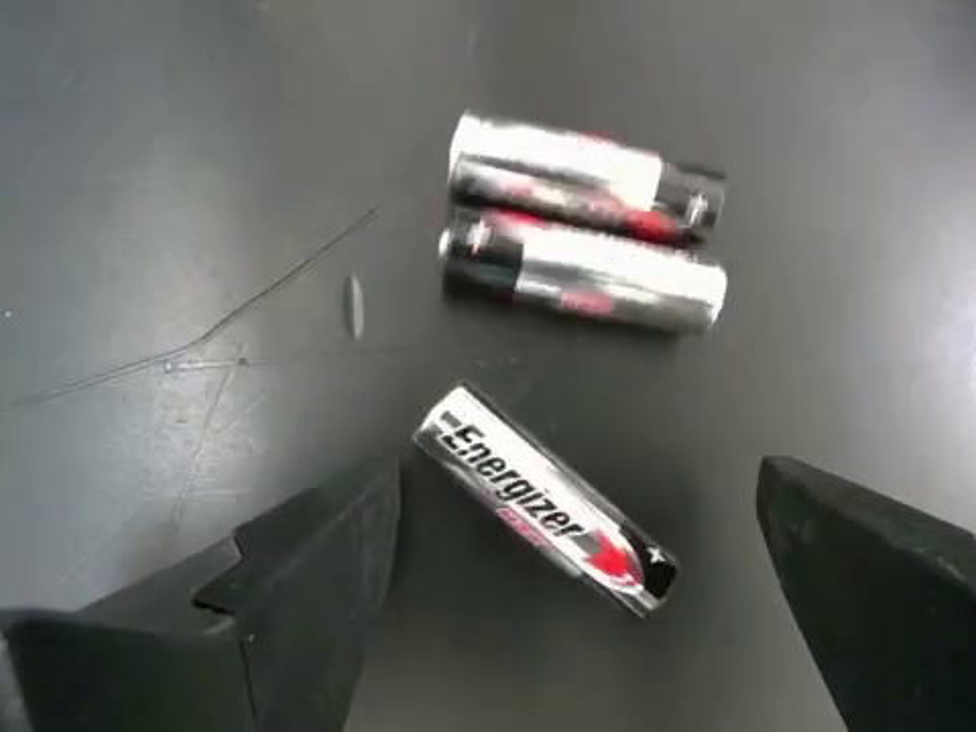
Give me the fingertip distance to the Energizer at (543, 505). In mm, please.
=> 7
